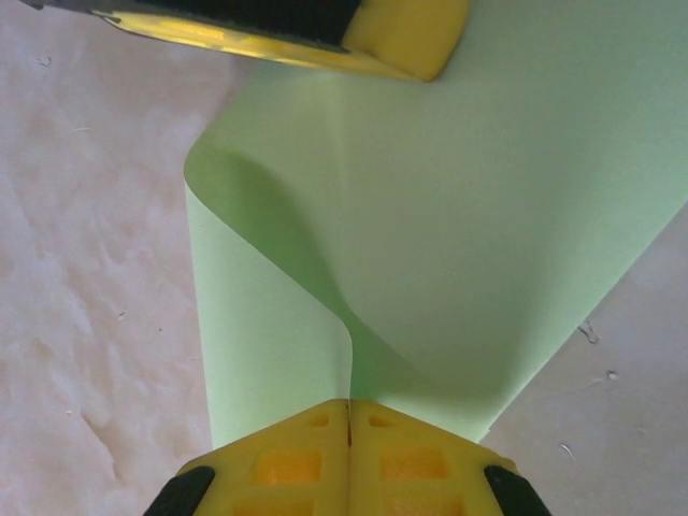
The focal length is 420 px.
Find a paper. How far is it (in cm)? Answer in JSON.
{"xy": [457, 215], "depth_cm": 9.1}
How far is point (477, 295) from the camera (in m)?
0.089
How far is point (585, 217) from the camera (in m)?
0.082
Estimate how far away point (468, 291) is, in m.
0.090
